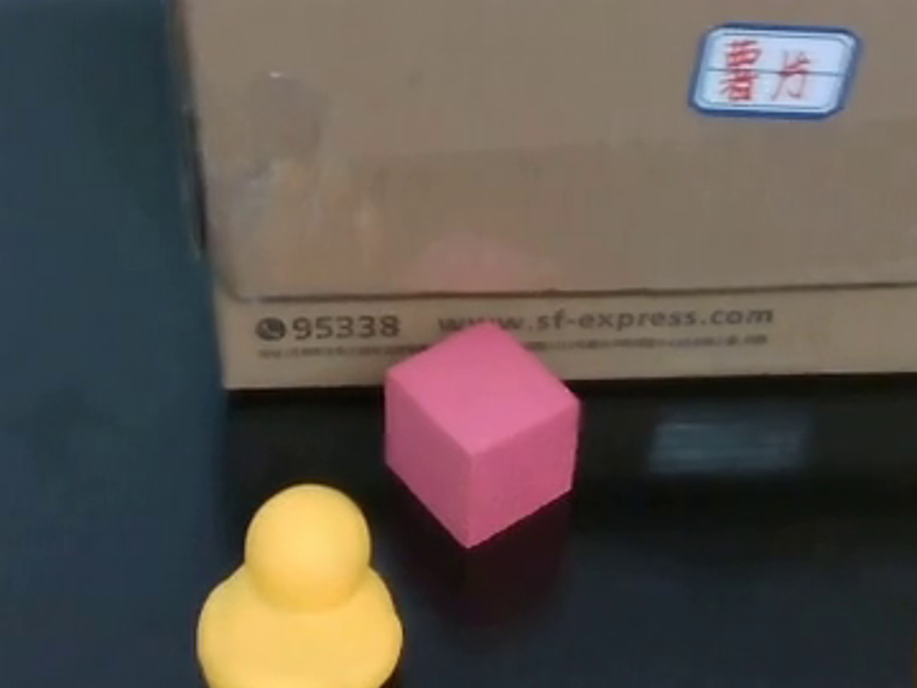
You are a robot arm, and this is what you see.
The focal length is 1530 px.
(1) What does the pink cube at [482, 431] measure across?
Solution: Side to side, the width of the pink cube at [482, 431] is about 51 mm.
(2) Depth estimate for the pink cube at [482, 431], please.
Solution: The range from the camera to the pink cube at [482, 431] is 374 mm.
